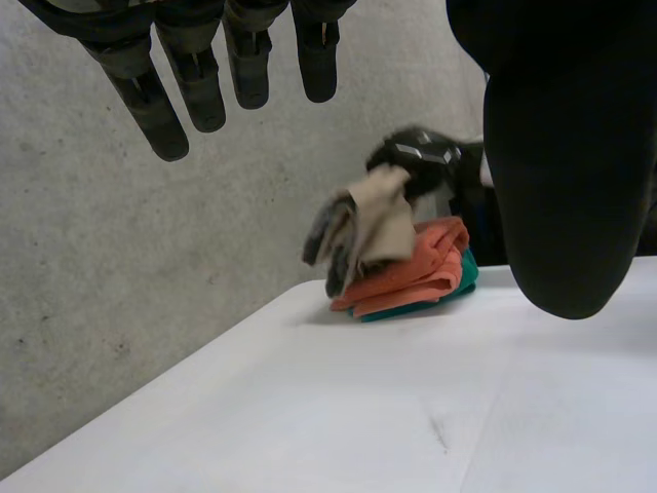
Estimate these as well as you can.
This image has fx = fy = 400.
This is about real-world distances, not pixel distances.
1. Distance from pixel (446, 312) to pixel (17, 292)?
59.5 cm
2. Could you work out the distance between pixel (336, 168) and pixel (320, 178)?
8.2 cm
3. Farther one, pixel (446, 312) or pixel (320, 178)?
Pixel (320, 178)
4. What's the distance to pixel (105, 320) from the camera position?
62.5 cm
5. depth from camera for pixel (336, 168)
114.9 cm
6. Find the real distance, not the image one, between pixel (50, 348) and pixel (105, 320).
8.0 cm
